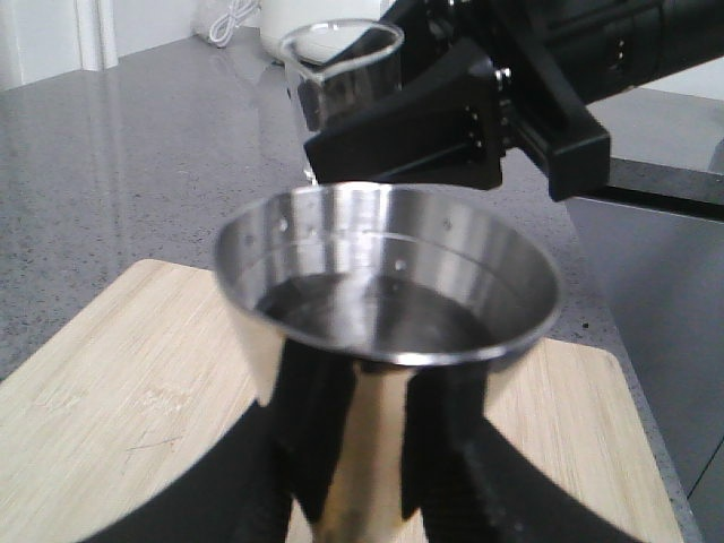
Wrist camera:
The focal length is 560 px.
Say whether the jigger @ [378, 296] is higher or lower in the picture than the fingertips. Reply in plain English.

The jigger @ [378, 296] is higher in the picture.

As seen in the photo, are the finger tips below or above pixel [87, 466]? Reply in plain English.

In the photo, the finger tips are above pixel [87, 466].

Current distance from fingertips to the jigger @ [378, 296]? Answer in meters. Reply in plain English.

From the end effector fingertips to the jigger it is 0.026 m.

